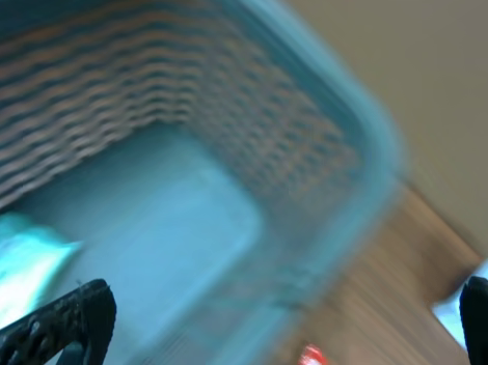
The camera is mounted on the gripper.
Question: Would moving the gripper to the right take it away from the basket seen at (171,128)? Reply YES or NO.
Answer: YES

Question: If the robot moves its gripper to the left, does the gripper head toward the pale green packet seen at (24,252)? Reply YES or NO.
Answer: YES

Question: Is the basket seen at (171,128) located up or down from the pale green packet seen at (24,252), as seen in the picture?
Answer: up

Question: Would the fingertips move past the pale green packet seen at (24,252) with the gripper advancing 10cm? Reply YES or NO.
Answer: NO

